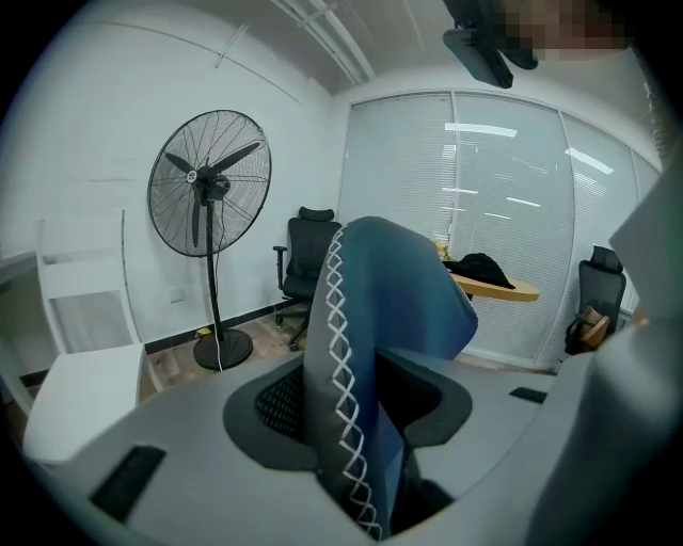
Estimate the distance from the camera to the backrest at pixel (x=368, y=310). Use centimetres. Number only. 9.9
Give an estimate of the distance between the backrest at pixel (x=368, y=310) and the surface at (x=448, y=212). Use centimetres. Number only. 135.5
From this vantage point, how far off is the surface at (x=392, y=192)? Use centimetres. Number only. 128.0
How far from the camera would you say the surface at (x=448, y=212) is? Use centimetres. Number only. 107.7
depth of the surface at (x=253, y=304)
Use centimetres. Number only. 128.0
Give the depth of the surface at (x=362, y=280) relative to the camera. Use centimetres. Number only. 10.4
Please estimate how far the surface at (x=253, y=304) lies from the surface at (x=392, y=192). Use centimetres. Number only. 154.9
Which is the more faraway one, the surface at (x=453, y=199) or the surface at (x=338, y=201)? surface at (x=338, y=201)
